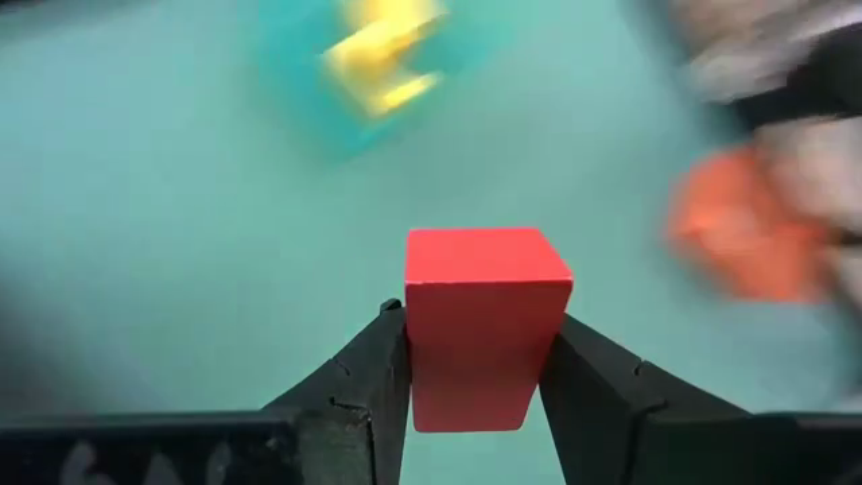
What's the red block at (489, 275)'s width?
[a] 3.1 cm
[b] 4.8 cm
Answer: a
Quick one: depth of the red block at (489, 275)?
[a] 8.2 cm
[b] 11.8 cm
Answer: a
